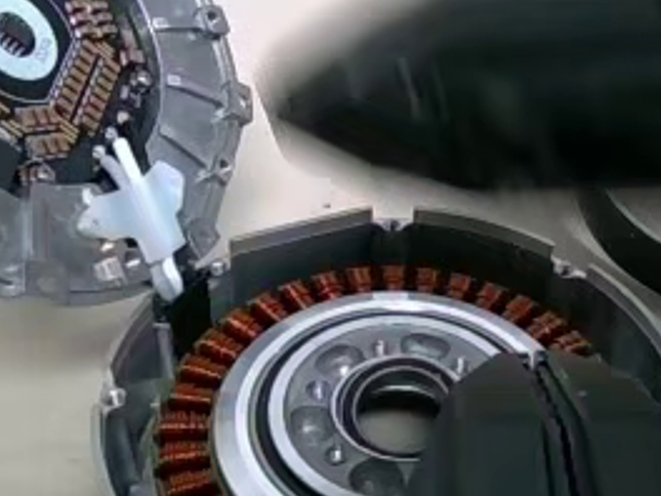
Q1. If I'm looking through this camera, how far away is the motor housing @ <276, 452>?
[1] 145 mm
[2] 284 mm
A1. [1]

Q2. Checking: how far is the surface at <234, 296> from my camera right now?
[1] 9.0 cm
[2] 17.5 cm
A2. [2]

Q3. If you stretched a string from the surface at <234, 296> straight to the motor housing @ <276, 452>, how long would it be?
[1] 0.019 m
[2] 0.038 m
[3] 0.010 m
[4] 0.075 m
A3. [2]

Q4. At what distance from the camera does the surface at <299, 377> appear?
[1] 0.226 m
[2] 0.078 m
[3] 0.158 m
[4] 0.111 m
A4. [3]

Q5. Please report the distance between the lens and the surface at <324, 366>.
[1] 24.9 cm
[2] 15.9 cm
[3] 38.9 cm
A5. [2]

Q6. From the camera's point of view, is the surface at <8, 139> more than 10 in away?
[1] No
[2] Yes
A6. [1]

